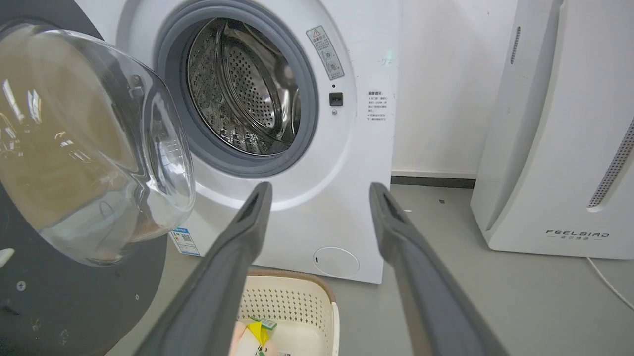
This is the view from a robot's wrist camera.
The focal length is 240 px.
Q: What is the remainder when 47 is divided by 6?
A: The remainder is 5.
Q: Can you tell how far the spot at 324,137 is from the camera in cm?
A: 45.1 cm
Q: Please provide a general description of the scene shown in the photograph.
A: A white front-loading machine stands with its round door open, showing a metal drum inside. A light-coloured perforated basket containing a few colourful items sits on the grey floor in front of it, and another white appliance stands to the right. Two grey gripper fingers extend into the view from below.
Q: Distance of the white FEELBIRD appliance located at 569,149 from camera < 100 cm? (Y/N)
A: Y
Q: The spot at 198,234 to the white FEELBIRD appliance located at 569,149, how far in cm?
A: 88.9 cm
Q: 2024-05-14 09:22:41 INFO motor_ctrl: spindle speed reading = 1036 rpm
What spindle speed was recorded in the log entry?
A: 1036 rpm
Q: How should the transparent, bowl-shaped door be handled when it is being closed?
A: Push it gently by the rim.
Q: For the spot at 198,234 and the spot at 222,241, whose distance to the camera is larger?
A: the spot at 198,234
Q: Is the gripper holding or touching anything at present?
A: The gripper does not appear to be holding anything, as the space between its fingers is empty.
